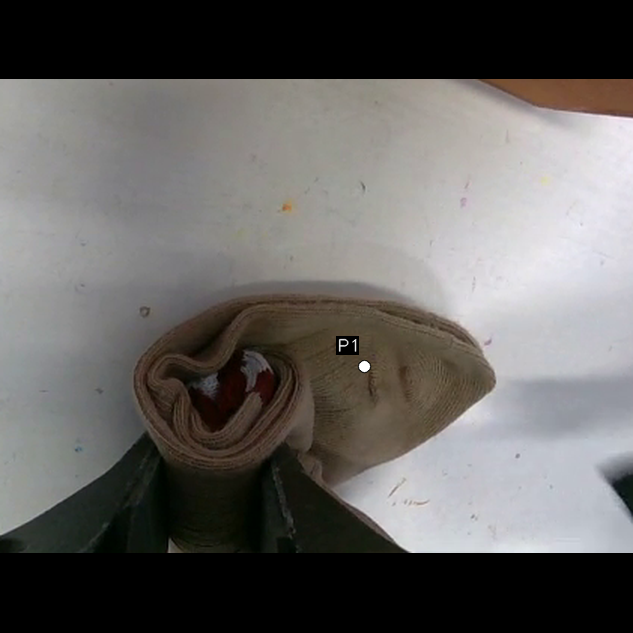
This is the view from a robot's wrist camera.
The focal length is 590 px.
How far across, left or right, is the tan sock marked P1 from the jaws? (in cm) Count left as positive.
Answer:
-4.1
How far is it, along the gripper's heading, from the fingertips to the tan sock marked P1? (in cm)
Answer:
2.7
